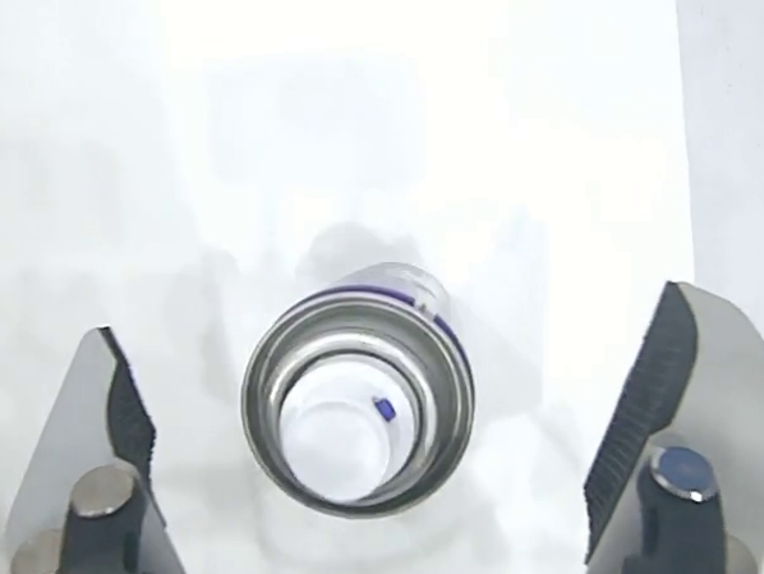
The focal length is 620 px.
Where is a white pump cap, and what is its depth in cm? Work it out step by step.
Pixel: (344, 416)
Opposite edges: (295, 478), (398, 375)
Size in the image = √((398 - 295)² + (478 - 375)²) = 146 px
True size ≈ 2.1 cm
Depth = focal length · true size / size in the image = 620 · 2.1 / 146 = 8.9 cm
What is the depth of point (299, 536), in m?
0.217
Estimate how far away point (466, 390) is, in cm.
11.3
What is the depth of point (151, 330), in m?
0.209
